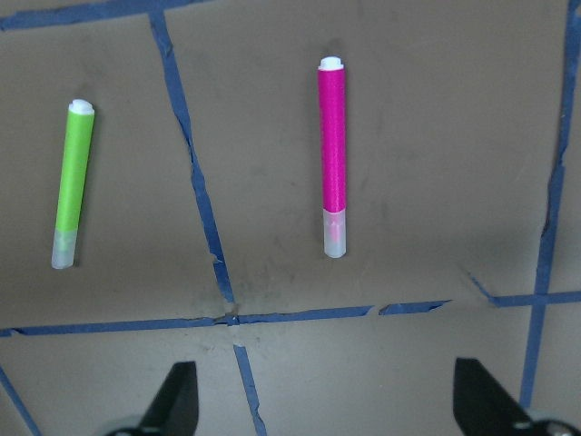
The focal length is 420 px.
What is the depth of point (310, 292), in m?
0.329
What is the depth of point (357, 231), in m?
0.303
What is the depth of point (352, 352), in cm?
35.2
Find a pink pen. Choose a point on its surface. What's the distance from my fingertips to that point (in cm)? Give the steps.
Where the fingertips would meet: at (324, 373), depth ≈ 16.0 cm
Pink pen: at (331, 72), depth ≈ 24.7 cm
Forward = object depth − fingertip depth = 24.7 − 16.0 = 8.7 cm
Right of the fingertips ≈ 1.0 cm
Down from the fingertips ≈ -14.4 cm
Distance = √(forward² + right² + down²) = √(8.7² + 1.0² + (-14.4)²) = 16.9 cm
